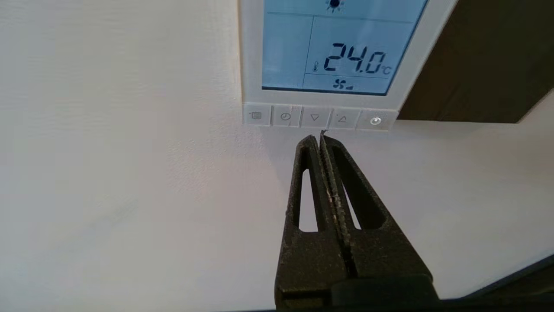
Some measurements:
Determine whether the up-arrow button at x=343, y=118 is positioned farther from the camera than point x=504, y=171.
A) No B) Yes
Answer: A
Order point x=480, y=83 and point x=480, y=207 by distance to the camera: which is closest?
A) point x=480, y=207 B) point x=480, y=83
Answer: B
Less than 80cm from the camera: is that where point x=452, y=265 is?
A) Yes B) No
Answer: A
how about point x=324, y=100, is it farther than 8cm from the camera
A) No B) Yes
Answer: B
Taking 38cm as the threshold, is point x=455, y=120 beyond it from the camera?
A) No B) Yes
Answer: A
Camera-to-point x=238, y=219 range?
A) 24.3cm B) 47.9cm C) 12.4cm D) 6.3cm
Answer: A
Measure the up-arrow button at x=343, y=118 to point x=324, y=100, straight line. Use cm.
Answer: 1.3cm
